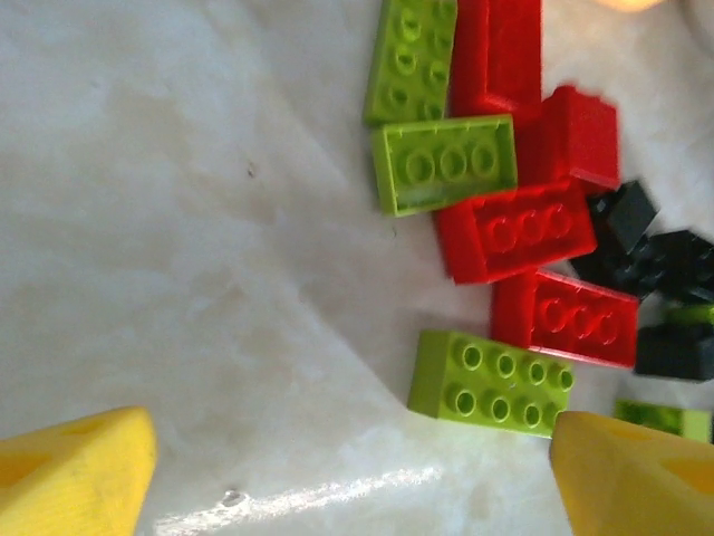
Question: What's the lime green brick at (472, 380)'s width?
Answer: 30 millimeters

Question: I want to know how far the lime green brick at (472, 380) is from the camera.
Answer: 159 millimeters

